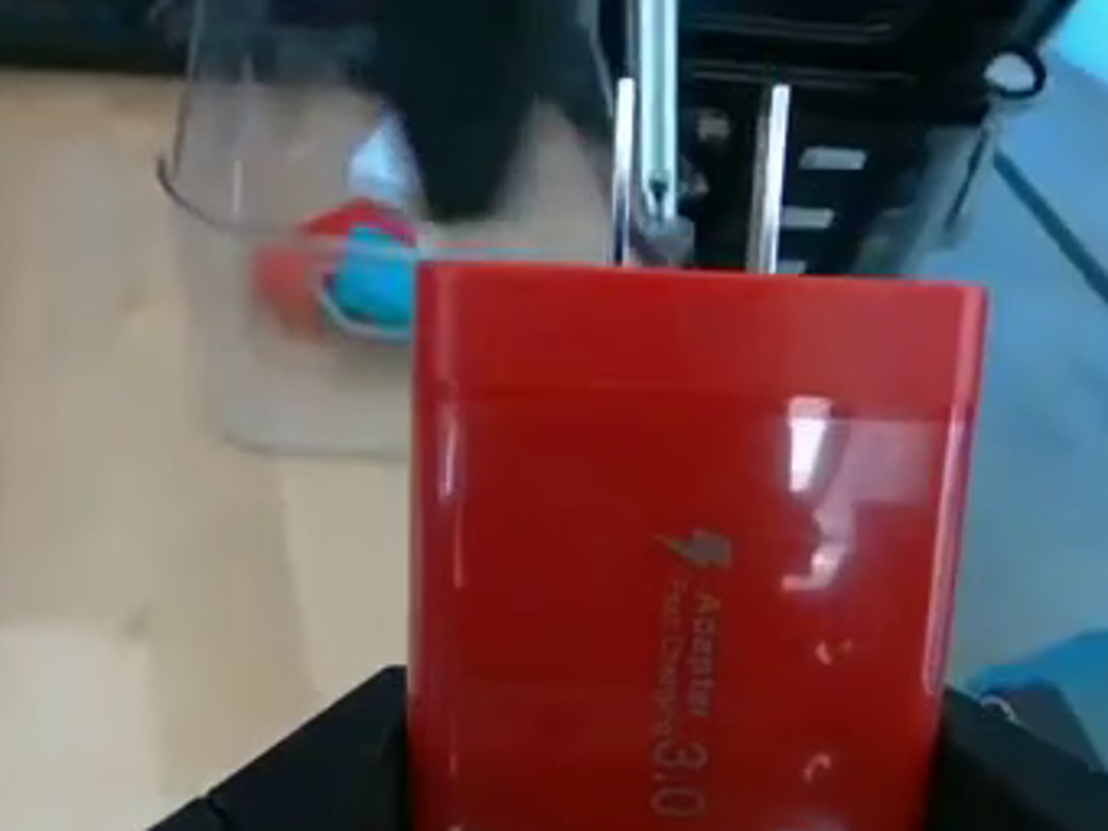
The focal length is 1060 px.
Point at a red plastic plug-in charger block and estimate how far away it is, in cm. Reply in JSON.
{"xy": [692, 428], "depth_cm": 8.4}
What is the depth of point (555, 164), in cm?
54.6
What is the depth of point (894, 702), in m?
0.088
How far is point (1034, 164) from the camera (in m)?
2.406
